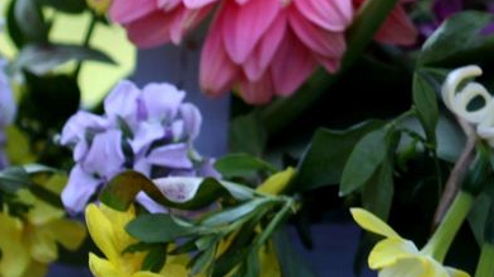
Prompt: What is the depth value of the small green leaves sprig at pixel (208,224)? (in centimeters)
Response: 61.7 cm

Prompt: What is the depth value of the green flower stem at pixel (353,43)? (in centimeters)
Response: 69.2 cm

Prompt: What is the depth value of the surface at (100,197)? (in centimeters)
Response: 62.3 cm

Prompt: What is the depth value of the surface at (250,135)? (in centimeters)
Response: 68.9 cm

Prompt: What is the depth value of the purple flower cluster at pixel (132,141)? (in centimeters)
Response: 64.2 cm

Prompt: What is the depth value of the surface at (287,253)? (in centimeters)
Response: 65.4 cm

